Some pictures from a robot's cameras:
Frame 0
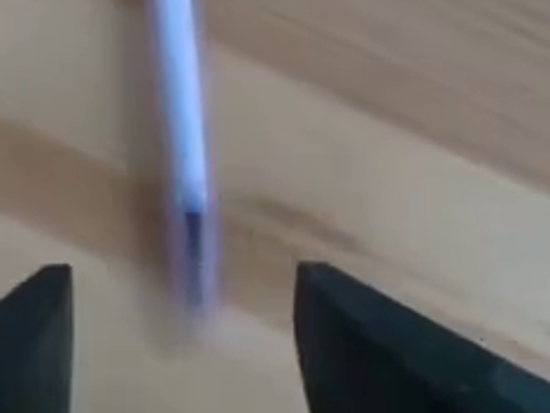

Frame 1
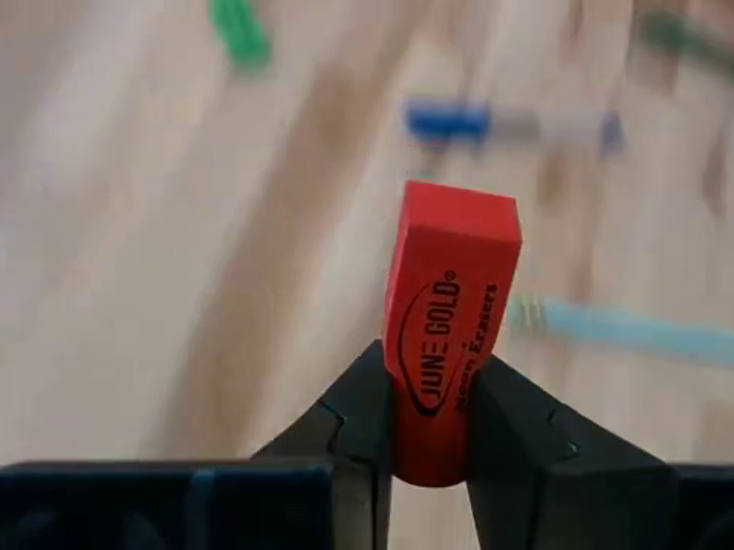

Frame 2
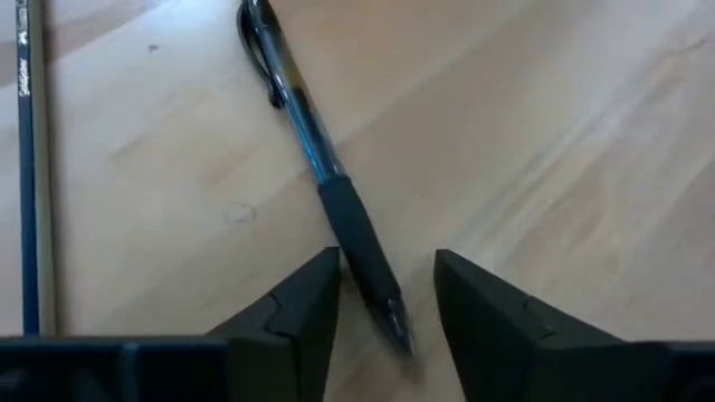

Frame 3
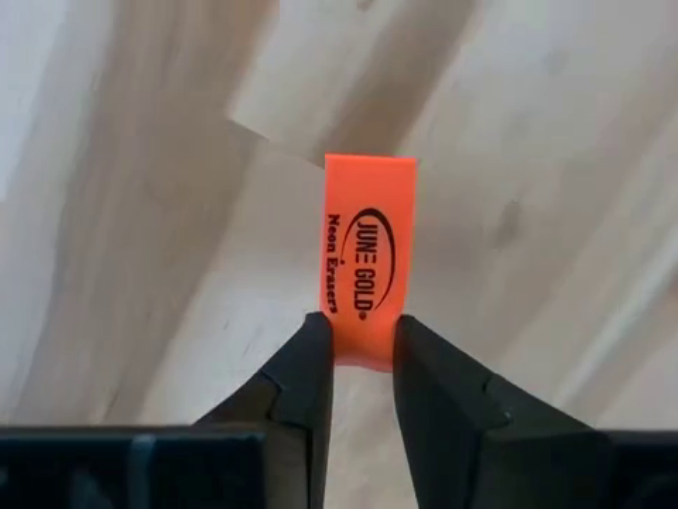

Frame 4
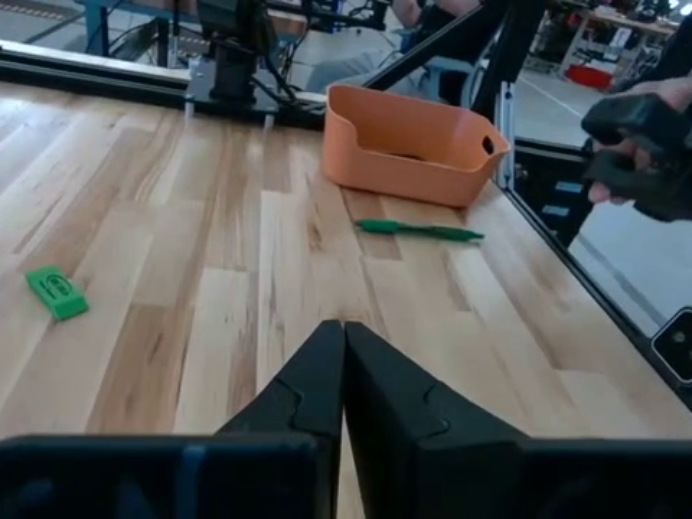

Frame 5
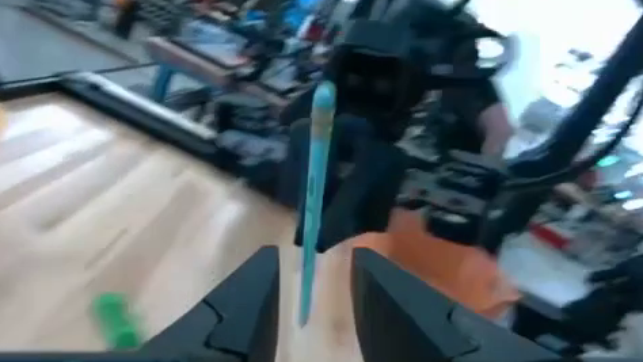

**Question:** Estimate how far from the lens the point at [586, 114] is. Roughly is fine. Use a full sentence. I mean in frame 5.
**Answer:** Relative to the camera, the point at [586, 114] sits at a depth of 66 centimeters.

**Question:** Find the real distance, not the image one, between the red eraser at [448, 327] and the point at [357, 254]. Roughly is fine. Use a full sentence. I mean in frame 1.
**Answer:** distance from the red eraser at [448, 327] to the point at [357, 254] is roughly 17 centimeters

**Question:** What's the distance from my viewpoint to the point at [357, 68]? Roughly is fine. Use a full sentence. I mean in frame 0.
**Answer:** The camera's distance to the point at [357, 68] comes out to 15 centimeters.

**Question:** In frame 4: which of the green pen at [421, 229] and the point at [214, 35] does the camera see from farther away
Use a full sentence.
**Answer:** Of the green pen at [421, 229] and the point at [214, 35], the more distant from the viewpoint is the point at [214, 35].

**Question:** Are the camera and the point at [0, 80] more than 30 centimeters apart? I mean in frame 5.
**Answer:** yes

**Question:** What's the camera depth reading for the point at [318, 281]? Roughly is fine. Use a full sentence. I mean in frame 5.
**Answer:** The camera sees the point at [318, 281] at a depth of 50 centimeters.

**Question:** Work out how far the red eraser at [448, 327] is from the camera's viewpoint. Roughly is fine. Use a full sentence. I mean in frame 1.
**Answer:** The red eraser at [448, 327] lies at roughly 8 centimeters from the camera.

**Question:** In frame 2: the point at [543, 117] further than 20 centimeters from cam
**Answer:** no

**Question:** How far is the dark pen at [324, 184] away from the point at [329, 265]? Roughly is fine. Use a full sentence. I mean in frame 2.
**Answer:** The straight-line distance between the dark pen at [324, 184] and the point at [329, 265] is 2 centimeters.

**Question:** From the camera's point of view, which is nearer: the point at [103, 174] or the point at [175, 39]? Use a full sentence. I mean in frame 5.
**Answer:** The nearer to the camera, of the point at [103, 174] and the point at [175, 39], is the point at [103, 174].

